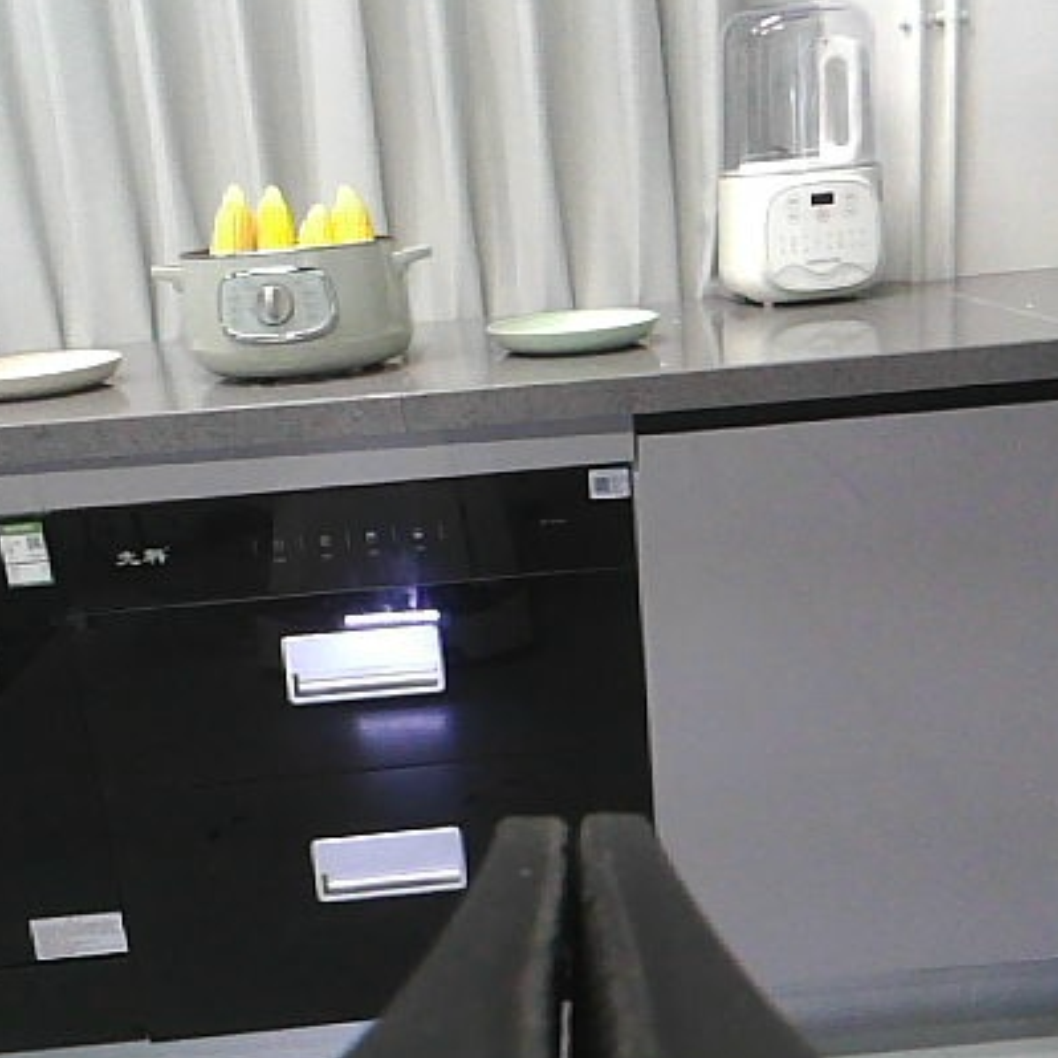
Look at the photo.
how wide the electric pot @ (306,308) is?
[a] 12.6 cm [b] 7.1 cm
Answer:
a
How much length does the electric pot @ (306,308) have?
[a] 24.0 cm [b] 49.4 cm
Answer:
a
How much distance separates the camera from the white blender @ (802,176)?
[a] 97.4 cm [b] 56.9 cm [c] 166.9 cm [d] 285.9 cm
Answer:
c
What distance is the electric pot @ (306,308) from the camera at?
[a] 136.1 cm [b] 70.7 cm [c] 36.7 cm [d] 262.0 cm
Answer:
a
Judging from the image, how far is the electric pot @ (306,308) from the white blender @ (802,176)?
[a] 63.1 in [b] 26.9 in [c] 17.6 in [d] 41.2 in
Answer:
b
